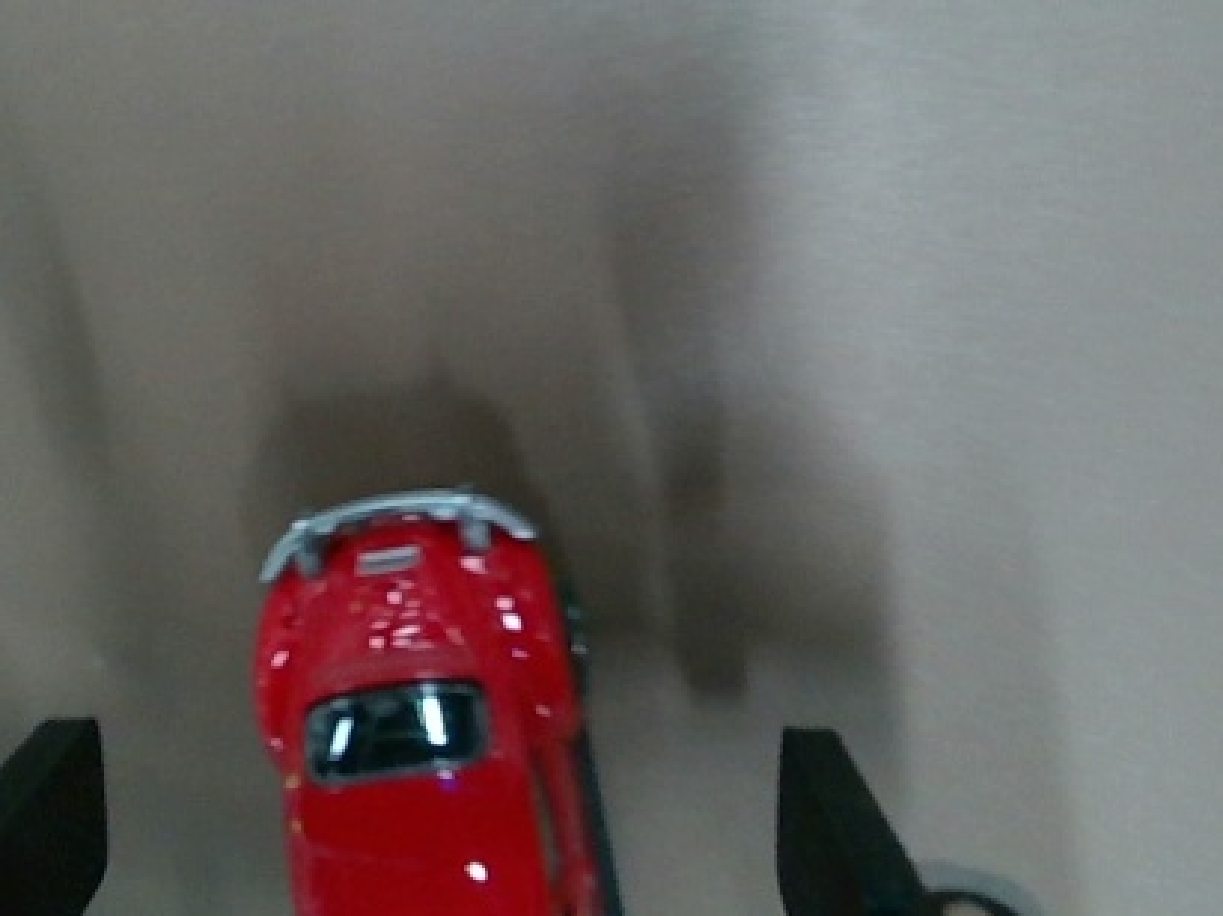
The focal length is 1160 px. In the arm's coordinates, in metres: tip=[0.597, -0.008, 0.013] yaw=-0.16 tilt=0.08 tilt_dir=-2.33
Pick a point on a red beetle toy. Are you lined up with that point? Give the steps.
Red beetle toy: at (432, 807)
Spot straight below the gripper: (452, 756)
Offset right in the image ~ 0.000 m
Offset up in the image ~ 0.006 m, after correcting for the viewing angle (in raw pixels, the point is below the landing spot)
Image right, in the arm's axes = (cos(yaw), sin(yaw)) = (cos(-0.16), sin(-0.16)) = (0.987, -0.159)
Image up, in the arm's axes = (-sin(yaw), cos(yaw)) = (0.159, 0.987)
Move = offset right * image right + offset up * image up = 0.000 * (0.987, -0.159) + 0.006 * (0.159, 0.987) = (0.001, 0.006) m
Goal = tip + move = (0.597, -0.008) + (0.001, 0.006) = (0.598, -0.002) m
Length of the move = sqrt(0.001**2 + 0.006**2) = 0.006 m
Lined up (within 0.02 m)? 0.006 < 0.02, so yes
